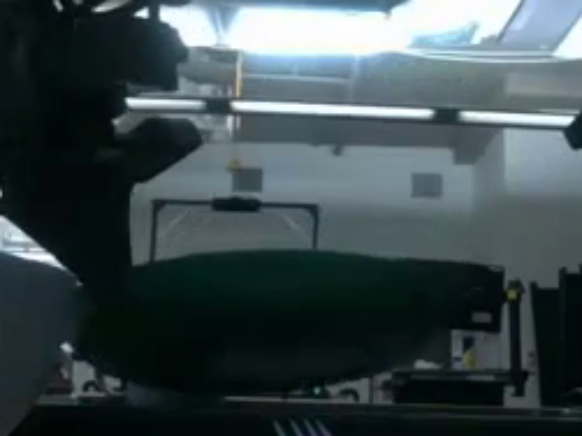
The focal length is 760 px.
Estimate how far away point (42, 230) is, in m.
0.39
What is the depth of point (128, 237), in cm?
40.3
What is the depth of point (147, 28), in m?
0.35
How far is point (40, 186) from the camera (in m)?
0.37
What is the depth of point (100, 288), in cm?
39.7
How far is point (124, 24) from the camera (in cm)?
34.2
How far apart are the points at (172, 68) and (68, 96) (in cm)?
5.5
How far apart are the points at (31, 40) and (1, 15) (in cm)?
2.4
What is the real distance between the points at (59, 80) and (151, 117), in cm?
8.2
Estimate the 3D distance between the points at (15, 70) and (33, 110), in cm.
2.6
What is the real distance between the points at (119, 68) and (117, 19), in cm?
2.1
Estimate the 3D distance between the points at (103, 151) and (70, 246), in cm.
5.8
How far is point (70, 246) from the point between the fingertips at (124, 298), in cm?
3.8
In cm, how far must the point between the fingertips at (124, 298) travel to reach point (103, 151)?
8.2
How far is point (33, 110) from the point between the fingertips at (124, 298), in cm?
10.3
